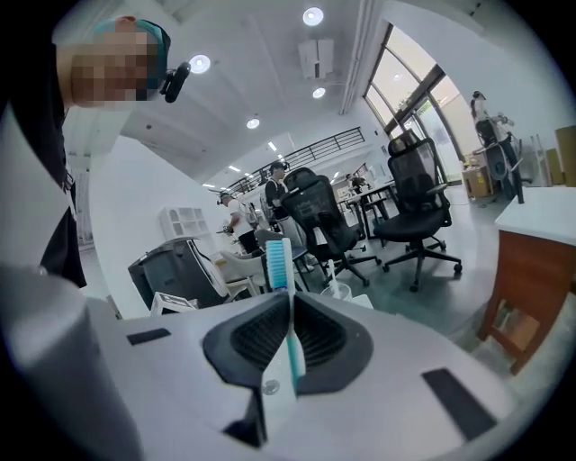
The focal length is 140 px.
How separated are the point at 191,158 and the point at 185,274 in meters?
6.750

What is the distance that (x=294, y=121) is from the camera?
5.468 metres

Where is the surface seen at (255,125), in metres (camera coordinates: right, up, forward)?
(-1.541, 4.220, 4.770)

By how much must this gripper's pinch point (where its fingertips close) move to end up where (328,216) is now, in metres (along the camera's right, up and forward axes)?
(0.300, 0.140, 0.983)

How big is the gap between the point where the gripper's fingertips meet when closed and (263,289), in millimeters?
1425

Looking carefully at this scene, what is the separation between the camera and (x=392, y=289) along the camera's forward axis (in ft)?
2.798

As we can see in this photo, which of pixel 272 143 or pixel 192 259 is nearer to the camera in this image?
pixel 192 259

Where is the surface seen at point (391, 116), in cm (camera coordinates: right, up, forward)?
(342.1, 383.1, 327.5)

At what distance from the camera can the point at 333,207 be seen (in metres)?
1.023

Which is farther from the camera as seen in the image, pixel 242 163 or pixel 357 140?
pixel 242 163

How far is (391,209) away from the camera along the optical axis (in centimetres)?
222.8

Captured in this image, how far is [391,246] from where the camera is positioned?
4.834 feet

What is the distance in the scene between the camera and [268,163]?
6435 millimetres

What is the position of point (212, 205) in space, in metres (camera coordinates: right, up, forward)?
(-2.426, 0.653, 3.780)

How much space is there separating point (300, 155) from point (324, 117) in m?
2.203

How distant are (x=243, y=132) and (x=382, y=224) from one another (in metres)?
6.717

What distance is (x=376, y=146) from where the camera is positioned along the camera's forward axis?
4.531m

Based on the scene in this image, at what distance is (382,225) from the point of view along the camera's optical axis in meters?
1.058

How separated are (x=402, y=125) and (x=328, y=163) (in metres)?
3.247

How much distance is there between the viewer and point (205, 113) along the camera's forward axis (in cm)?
382.3

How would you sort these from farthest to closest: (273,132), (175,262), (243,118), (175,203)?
(273,132) > (243,118) > (175,203) > (175,262)

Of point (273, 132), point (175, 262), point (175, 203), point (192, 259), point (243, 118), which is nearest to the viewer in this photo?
point (175, 262)

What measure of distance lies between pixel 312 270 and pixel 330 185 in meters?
1.324

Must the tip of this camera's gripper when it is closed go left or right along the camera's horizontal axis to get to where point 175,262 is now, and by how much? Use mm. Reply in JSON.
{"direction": "left", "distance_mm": 1075}

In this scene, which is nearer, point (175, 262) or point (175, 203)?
point (175, 262)

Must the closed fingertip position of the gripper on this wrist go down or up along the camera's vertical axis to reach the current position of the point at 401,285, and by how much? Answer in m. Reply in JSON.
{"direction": "down", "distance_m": 0.401}

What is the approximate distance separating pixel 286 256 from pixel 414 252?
1.312 m
